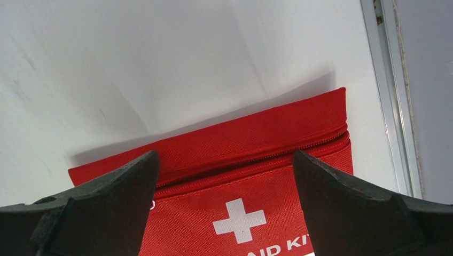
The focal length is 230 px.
Please tell me the depth of the red zip pouch at 227,212 as seen from the camera. Measure in inches.
Answer:
~6.0 inches
